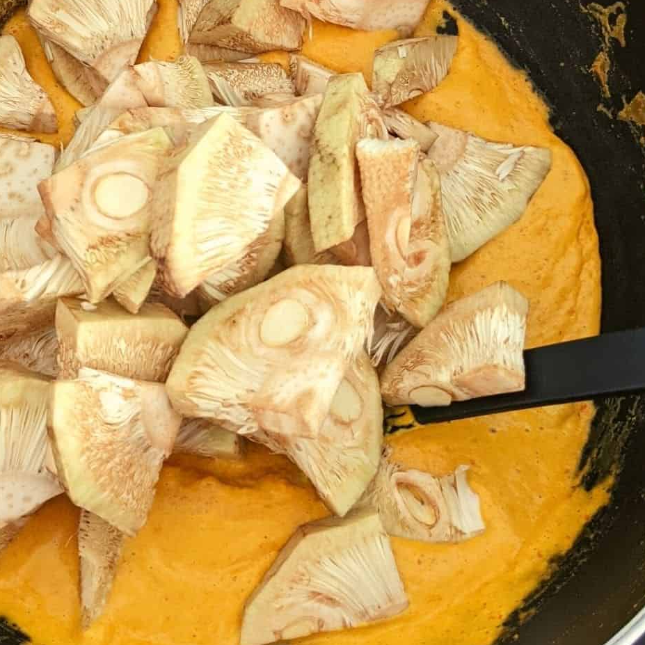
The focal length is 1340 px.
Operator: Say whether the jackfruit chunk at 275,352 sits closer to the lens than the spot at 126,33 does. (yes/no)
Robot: yes
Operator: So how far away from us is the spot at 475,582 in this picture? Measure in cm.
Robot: 42.1 cm
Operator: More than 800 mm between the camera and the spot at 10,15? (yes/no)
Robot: no
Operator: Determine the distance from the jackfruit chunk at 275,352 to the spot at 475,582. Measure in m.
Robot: 0.108 m
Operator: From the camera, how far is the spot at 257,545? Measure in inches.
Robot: 16.3 in
